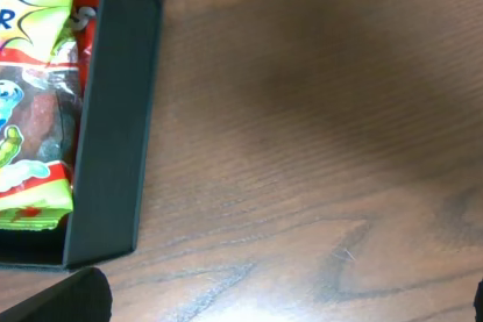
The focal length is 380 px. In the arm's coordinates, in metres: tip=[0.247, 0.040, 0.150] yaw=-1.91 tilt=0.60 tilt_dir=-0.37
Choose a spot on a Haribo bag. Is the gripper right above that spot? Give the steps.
Haribo bag: at (0, 79)
Spot straight below the gripper: (287, 252)
Gap right in the image ≈ -0.139 m
Gap up in the image ≈ 0.087 m
Image right, in the arm's axes = (cos(yaw), sin(yaw)) = (cos(-1.91), sin(-1.91)) = (-0.333, -0.943)
Image up, in the arm's axes = (-sin(yaw), cos(yaw)) = (0.943, -0.333)
Move = gap right * image right + gap up * image up = -0.139 * (-0.333, -0.943) + 0.087 * (0.943, -0.333) = (0.128, 0.102) m
Goal = tip + move = (0.247, 0.040) + (0.128, 0.102) = (0.375, 0.142) m
Distance to move = sqrt(0.128^2 + 0.102^2) = 0.164 m
Lined up (within 0.02 m)? 0.164 >= 0.02, so no
